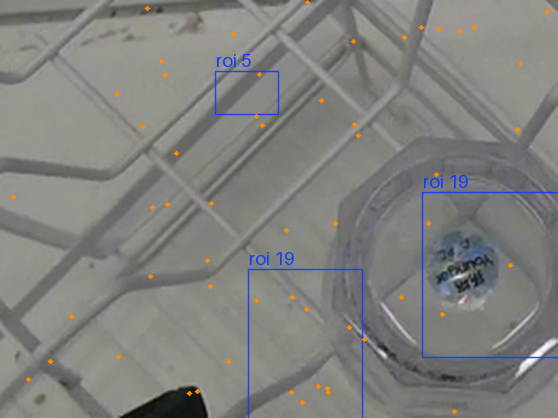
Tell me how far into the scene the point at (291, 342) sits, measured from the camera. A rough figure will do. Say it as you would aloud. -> four hundred forty-one millimetres
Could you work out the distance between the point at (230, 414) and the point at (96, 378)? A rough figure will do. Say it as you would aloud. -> seventy-three millimetres
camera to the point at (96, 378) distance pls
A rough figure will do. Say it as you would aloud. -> four hundred fifty-six millimetres
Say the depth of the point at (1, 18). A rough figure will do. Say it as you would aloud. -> five hundred twelve millimetres
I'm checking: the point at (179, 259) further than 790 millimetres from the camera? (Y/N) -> N
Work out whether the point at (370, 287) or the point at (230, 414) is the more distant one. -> the point at (230, 414)
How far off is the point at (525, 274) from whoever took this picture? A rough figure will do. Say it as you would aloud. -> one hundred forty-two millimetres
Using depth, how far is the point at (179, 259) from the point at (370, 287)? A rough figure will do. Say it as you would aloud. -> three hundred twenty-two millimetres
